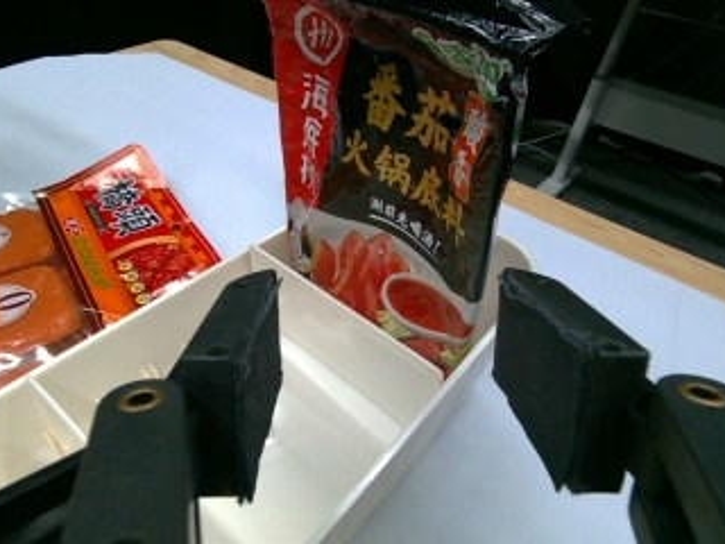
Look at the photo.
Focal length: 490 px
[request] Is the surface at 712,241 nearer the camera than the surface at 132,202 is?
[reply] No
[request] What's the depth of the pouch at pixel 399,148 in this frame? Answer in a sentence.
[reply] That's 0.6 feet.
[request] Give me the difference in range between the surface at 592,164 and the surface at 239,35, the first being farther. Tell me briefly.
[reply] Just about 1.3 feet.
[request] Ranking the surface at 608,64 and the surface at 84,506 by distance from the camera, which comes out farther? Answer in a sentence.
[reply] The surface at 608,64, it's more distant.
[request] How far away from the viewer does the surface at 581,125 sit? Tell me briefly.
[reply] Depth: 5.2 feet.
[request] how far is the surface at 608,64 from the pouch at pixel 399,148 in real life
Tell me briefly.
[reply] Approximately 5.1 feet.
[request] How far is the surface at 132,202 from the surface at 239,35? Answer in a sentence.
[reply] It comes to 4.4 feet.
